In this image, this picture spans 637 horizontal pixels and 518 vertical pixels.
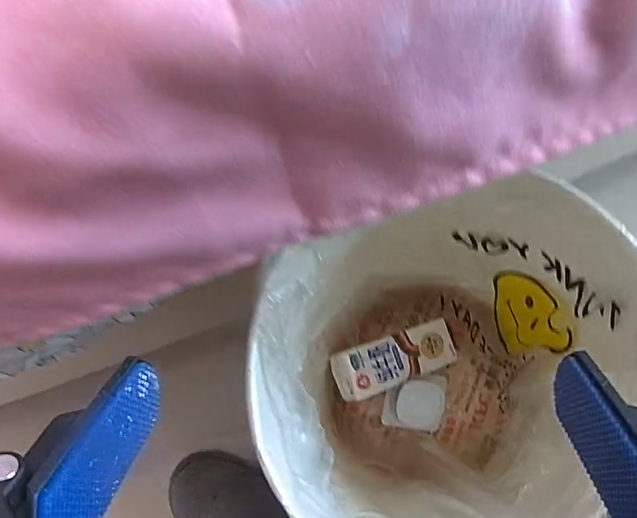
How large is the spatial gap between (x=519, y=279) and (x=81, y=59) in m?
0.38

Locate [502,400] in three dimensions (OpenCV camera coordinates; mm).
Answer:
(169, 134, 428)

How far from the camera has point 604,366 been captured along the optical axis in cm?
28.6

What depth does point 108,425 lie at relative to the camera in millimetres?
91

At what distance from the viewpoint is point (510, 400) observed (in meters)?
0.41

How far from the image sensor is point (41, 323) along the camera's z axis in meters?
0.15

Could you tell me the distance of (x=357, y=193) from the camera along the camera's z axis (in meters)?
0.15

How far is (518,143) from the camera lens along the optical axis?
0.16 meters

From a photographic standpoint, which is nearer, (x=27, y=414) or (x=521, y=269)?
(x=521, y=269)

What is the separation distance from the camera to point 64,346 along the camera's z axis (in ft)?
0.87

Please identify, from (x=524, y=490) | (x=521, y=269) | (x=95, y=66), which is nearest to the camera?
(x=95, y=66)

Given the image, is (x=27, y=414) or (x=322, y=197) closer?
(x=322, y=197)

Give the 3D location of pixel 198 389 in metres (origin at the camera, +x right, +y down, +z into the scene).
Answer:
(-0.143, 0.155, 0.563)

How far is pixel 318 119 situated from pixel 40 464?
0.10 meters

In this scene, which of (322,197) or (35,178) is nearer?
(35,178)

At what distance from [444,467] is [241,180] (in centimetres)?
36.8

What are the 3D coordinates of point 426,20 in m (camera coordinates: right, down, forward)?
(0.024, -0.054, 0.102)

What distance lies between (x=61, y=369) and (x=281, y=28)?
1.738ft

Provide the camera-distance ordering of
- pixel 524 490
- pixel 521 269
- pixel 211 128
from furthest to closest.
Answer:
pixel 521 269
pixel 524 490
pixel 211 128

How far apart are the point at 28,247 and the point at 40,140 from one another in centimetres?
3.3

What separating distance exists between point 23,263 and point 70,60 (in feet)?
0.19

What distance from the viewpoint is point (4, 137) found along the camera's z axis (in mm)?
89

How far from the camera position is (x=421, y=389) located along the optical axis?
461 millimetres
